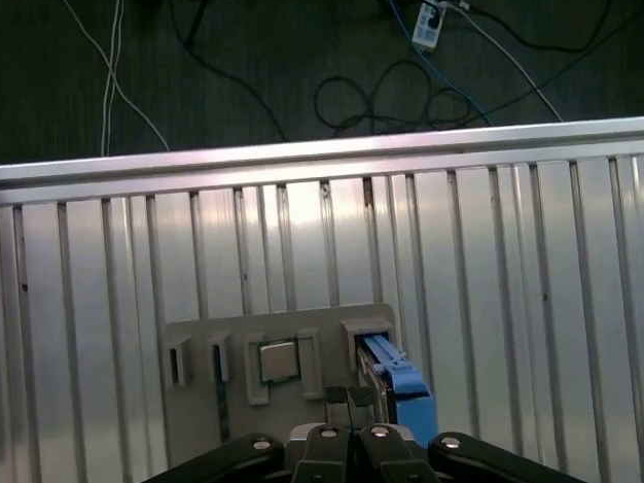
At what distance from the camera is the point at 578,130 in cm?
38.9

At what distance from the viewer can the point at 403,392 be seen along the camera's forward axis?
0.214 metres

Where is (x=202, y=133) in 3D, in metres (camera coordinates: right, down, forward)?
(-0.354, -0.318, 1.205)

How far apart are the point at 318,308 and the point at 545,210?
0.236 meters

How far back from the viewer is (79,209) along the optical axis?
0.369m

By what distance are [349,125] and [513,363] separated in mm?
971

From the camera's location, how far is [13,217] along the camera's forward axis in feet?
1.206

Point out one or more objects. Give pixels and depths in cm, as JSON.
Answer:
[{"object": "processor chip", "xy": [279, 360], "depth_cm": 35.2}]

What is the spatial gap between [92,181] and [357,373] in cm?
29.6

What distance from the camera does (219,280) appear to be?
372 millimetres

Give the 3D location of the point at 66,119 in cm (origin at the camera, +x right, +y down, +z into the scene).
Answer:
(-75.8, -36.0, 120.1)

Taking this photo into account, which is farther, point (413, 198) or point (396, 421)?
point (413, 198)

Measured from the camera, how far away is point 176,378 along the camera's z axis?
33.9 cm

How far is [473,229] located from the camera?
0.385 metres

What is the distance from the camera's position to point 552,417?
380mm

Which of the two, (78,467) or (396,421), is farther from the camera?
(78,467)

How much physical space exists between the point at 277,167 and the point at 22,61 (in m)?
1.279

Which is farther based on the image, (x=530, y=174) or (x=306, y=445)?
(x=530, y=174)
